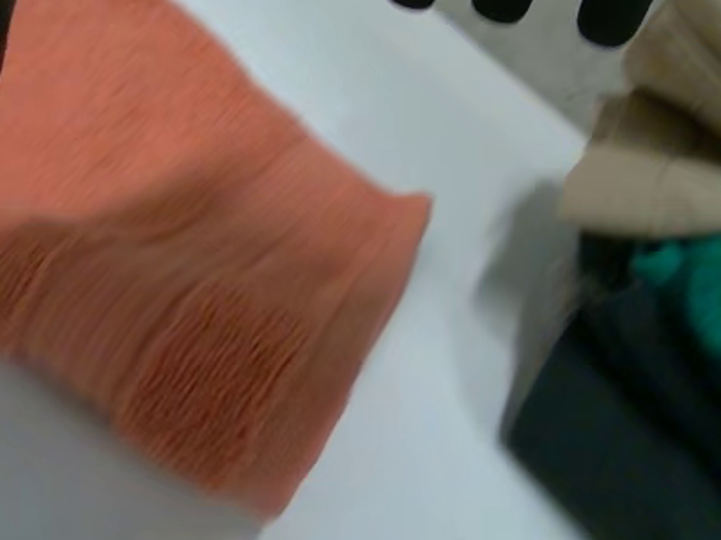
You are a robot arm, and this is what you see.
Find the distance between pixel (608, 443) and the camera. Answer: 25.4 cm
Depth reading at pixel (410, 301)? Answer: 29.8 cm
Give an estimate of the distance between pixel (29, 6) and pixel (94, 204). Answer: 10.8 cm
